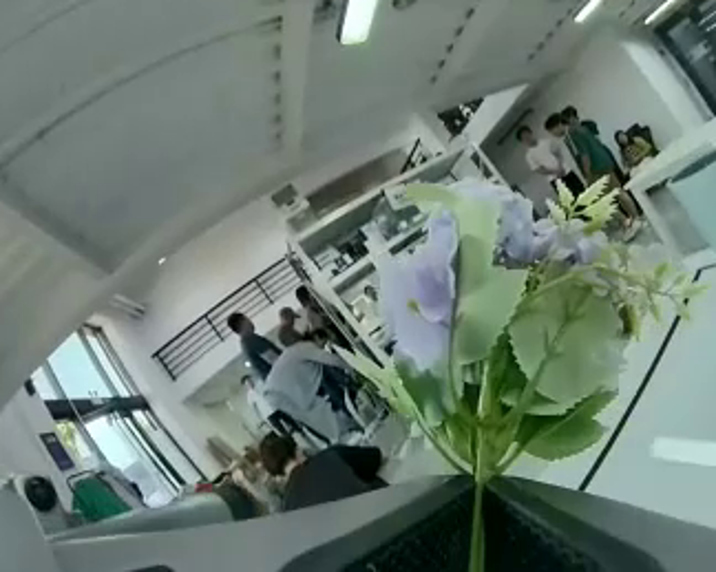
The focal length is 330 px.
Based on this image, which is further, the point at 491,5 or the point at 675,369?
the point at 491,5

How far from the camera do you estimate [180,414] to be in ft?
24.016

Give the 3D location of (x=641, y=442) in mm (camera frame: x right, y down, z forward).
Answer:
(191, 113, 160)

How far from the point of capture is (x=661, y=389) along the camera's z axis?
0.181 meters

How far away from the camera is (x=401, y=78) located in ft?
10.973

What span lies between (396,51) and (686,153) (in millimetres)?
2730

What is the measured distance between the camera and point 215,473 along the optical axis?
670.2cm

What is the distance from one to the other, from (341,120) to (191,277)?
5948 millimetres

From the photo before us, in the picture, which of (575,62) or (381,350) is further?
(575,62)

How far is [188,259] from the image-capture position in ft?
26.034

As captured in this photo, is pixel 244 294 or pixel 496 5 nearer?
pixel 496 5

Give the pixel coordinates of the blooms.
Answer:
(420, 294)

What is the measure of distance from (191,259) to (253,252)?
1.420m

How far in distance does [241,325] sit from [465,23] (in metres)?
3.821

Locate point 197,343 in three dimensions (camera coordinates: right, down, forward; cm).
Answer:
(-387.2, 129.5, 818.5)

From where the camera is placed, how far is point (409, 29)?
266.7 cm

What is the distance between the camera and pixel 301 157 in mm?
3382

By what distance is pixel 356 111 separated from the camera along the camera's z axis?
11.552ft
